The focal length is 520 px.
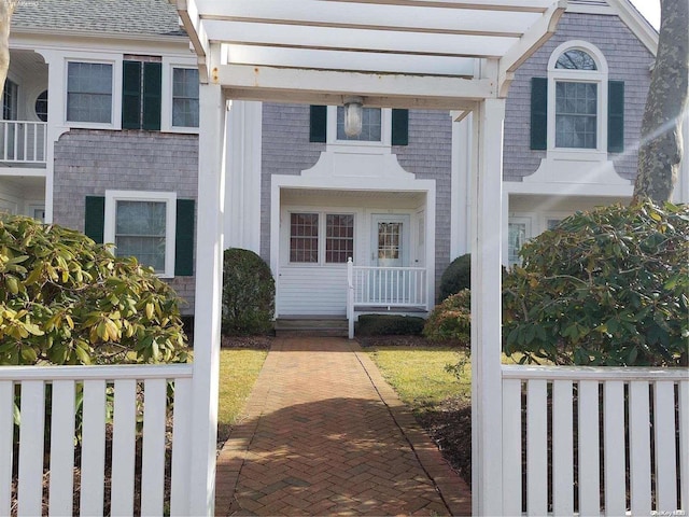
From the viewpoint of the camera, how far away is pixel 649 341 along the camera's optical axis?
10.9 feet

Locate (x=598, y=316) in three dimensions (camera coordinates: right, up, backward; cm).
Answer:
(173, -39, -355)

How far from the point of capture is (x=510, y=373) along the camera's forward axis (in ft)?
9.47

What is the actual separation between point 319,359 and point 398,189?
5.04 m

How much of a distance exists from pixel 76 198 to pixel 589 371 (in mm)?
11220

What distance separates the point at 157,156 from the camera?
451 inches

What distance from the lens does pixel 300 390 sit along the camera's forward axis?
6.27 meters

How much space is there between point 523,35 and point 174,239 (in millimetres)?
9816

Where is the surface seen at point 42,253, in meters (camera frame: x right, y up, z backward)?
(-1.88, 0.03, -3.24)

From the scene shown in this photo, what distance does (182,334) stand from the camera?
3.84 meters

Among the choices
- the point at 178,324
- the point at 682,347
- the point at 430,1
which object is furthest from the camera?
the point at 178,324

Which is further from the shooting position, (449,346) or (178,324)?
(449,346)

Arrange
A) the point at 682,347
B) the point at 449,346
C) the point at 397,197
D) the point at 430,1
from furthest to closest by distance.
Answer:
the point at 397,197 > the point at 449,346 > the point at 682,347 > the point at 430,1

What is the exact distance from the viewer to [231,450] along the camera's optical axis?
4152 millimetres

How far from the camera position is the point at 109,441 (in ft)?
14.3

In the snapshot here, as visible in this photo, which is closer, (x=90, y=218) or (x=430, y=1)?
(x=430, y=1)

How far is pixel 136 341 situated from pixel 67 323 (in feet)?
1.63

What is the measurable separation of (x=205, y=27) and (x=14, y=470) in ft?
11.0

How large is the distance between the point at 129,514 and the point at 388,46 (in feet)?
9.76

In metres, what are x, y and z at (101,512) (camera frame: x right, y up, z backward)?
(-1.25, -1.31, -2.69)

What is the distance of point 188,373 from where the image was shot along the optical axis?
2775 millimetres

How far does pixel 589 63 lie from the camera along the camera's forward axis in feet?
40.5
